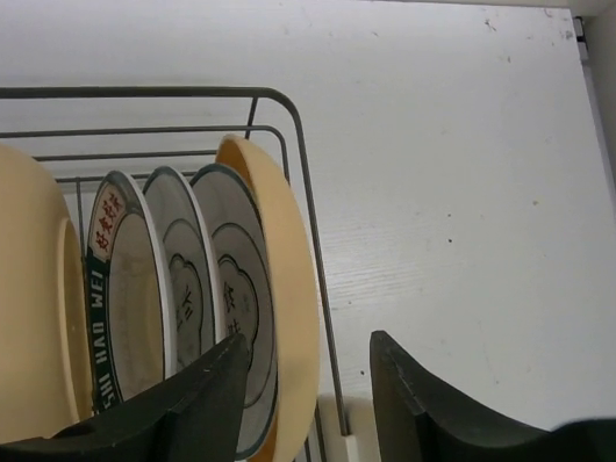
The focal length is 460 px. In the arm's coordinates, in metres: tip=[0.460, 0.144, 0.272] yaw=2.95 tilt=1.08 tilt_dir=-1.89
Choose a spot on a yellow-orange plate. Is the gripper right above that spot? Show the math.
Yellow-orange plate: pixel (281, 266)
Going straight down, the gripper lands at: (288, 347)
Offset right in the image ≈ -0.004 m
Offset up in the image ≈ 0.034 m
Image right, in the arm's axes = (cos(yaw), sin(yaw)) = (cos(2.95), sin(2.95)) = (-0.982, 0.190)
Image up, in the arm's axes = (-sin(yaw), cos(yaw)) = (-0.190, -0.982)
Move = offset right × image right + offset up × image up = -0.004 × (-0.982, 0.190) + 0.034 × (-0.190, -0.982) = (-0.003, -0.034) m
New position = tip + move = (0.460, 0.144) + (-0.003, -0.034) = (0.457, 0.110) m
Length of the move = √((-0.003)² + (-0.034)²) = 0.034 m
Lined up (within 0.02 m)? 0.034 ≥ 0.02, so no
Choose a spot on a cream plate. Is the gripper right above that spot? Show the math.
Cream plate: pixel (4, 290)
Going straight down, the gripper lands at: (288, 347)
Offset right in the image ≈ -0.110 m
Offset up in the image ≈ 0.022 m
Image right, in the arm's axes = (cos(yaw), sin(yaw)) = (cos(2.95), sin(2.95)) = (-0.982, 0.190)
Image up, in the arm's axes = (-sin(yaw), cos(yaw)) = (-0.190, -0.982)
Move = offset right × image right + offset up × image up = -0.110 × (-0.982, 0.190) + 0.022 × (-0.190, -0.982) = (0.104, -0.043) m
New position = tip + move = (0.460, 0.144) + (0.104, -0.043) = (0.564, 0.101) m
Length of the move = √(0.104² + (-0.043)²) = 0.113 m
Lined up (within 0.02 m)? 0.113 ≥ 0.02, so no
